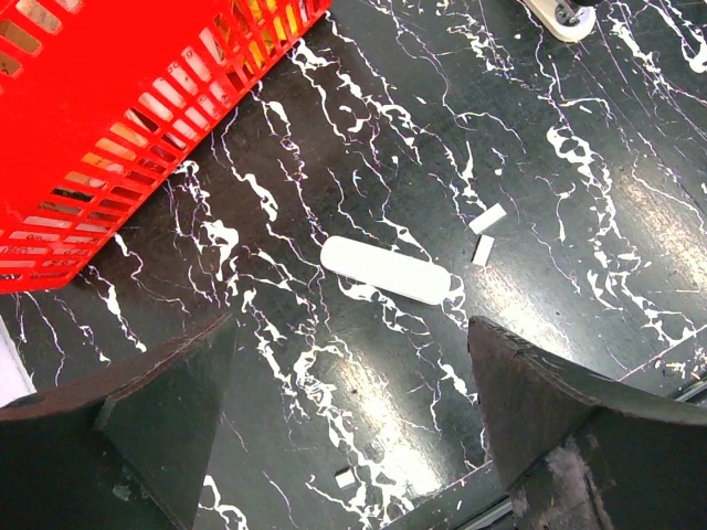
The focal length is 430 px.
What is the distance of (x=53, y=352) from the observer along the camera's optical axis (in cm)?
41.4

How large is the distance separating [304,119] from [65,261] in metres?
0.249

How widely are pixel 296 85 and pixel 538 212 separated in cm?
24.9

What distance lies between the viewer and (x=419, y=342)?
1.206 feet

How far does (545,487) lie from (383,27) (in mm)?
414

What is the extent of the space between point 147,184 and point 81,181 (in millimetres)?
64

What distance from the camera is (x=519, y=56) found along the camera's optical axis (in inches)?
14.96

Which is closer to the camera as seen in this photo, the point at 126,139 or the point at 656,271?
the point at 126,139

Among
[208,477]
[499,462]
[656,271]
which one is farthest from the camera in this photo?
[208,477]

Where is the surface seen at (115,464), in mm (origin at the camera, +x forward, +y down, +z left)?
(75, 34, 42)

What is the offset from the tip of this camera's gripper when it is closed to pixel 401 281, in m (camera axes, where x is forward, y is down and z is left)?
(0.176, -0.010, -0.037)

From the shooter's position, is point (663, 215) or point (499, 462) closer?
point (499, 462)

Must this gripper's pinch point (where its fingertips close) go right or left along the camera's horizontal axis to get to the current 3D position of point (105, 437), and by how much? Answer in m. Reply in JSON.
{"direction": "left", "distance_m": 0.040}

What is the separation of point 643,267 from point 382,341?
0.731 ft

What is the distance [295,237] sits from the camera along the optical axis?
15.42 inches

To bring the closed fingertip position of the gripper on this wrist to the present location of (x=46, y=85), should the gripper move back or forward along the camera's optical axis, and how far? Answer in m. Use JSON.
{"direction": "forward", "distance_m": 0.093}

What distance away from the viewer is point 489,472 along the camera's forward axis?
35.2cm

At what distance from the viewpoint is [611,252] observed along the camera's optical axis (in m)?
0.354

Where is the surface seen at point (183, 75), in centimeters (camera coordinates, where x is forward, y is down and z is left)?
(32.2, -14.6, 12.9)

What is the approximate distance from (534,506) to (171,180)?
410mm

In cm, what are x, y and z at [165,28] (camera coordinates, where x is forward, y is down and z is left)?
(27.5, -15.6, 12.3)

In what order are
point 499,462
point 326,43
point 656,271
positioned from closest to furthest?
1. point 499,462
2. point 656,271
3. point 326,43

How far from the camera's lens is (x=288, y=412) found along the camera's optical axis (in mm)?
377

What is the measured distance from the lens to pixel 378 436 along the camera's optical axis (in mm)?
365

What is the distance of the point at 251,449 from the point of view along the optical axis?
37.8 cm

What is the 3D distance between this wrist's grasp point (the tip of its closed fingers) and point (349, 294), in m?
0.231
